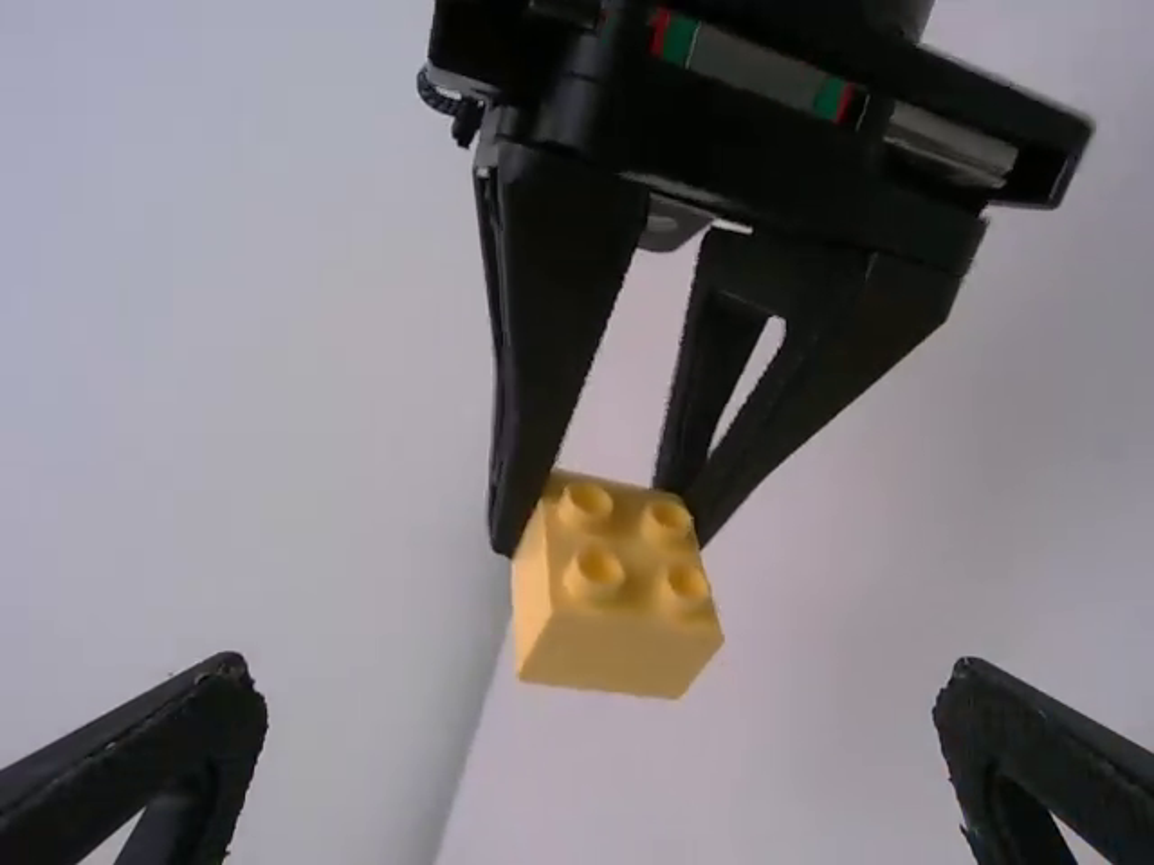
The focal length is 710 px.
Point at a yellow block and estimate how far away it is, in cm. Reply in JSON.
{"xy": [619, 591], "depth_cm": 11.4}
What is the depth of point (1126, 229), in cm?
23.4
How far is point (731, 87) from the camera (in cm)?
9.0
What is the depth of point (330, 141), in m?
0.427
